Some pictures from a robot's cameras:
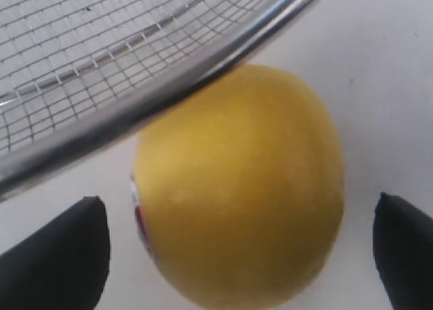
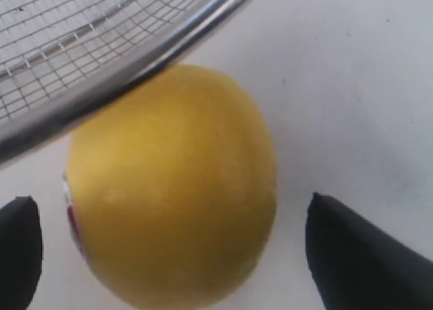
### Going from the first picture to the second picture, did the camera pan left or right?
right

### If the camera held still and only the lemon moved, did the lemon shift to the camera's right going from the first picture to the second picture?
no

